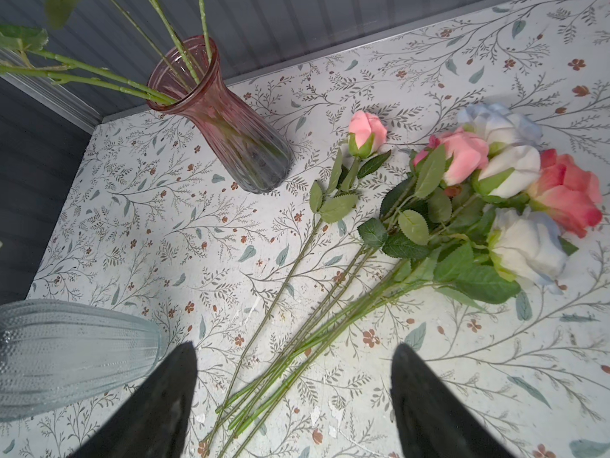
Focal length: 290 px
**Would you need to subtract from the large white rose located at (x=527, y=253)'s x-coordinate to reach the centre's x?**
yes

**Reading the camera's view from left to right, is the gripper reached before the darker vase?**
no

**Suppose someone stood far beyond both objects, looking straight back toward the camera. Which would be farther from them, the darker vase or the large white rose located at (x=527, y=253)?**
the large white rose

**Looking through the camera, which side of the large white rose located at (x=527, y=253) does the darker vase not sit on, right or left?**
right

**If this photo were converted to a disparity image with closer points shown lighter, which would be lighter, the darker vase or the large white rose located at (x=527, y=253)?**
the large white rose

